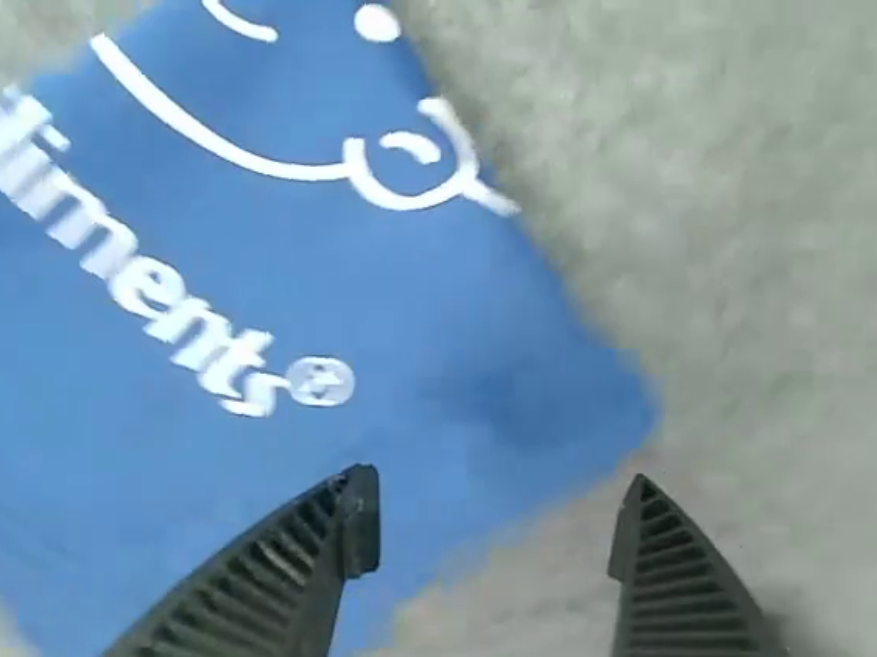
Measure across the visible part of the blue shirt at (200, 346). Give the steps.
Real size ~ 17.2 cm
Edge pixels: (24, 85), (388, 623)
Apparent size = sqrt((388 - 24)**2 + (623 - 85)**2) = 650 px
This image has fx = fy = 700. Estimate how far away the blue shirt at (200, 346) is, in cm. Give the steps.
Distance from the camera = focal length * real size / apparent size = 700 * 17.2 / 650 = 18.5 cm
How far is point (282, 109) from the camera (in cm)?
17.8
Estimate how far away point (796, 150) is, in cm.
19.8
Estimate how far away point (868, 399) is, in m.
0.21
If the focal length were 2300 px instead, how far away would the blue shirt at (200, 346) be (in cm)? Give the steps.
Distance from the camera = focal length * real size / apparent size = 2300 * 17.2 / 650 = 60.9 cm
